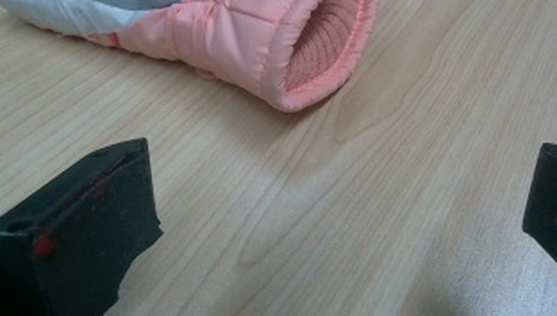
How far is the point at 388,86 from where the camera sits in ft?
0.547

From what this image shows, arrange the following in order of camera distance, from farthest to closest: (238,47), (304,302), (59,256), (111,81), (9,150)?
1. (111,81)
2. (9,150)
3. (238,47)
4. (304,302)
5. (59,256)

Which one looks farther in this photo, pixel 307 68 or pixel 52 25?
pixel 52 25

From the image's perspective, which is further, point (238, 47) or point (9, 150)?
point (9, 150)

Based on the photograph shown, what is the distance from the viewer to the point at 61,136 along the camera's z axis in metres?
0.164

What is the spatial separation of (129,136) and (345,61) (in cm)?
9.5

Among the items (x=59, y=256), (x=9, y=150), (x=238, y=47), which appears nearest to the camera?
(x=59, y=256)

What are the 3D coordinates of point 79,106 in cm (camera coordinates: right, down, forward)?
(-8.7, -2.3, 17.4)

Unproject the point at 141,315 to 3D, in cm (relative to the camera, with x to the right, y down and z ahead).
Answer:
(-4.0, 4.6, 11.8)

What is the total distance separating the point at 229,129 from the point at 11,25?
15.2cm

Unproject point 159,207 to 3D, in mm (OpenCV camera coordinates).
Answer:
(-41, 17, 139)

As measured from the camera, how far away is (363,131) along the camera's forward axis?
15.3cm

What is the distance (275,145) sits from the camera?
152mm

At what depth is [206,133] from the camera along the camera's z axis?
15.9cm

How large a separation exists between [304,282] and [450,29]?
147 millimetres

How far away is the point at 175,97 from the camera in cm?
17.3

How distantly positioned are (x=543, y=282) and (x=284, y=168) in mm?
90

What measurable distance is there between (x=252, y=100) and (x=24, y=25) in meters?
0.145

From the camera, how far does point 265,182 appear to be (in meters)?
0.142

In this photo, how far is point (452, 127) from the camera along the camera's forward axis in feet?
0.493

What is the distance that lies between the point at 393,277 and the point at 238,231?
5.2 cm

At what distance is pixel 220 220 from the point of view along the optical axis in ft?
0.441
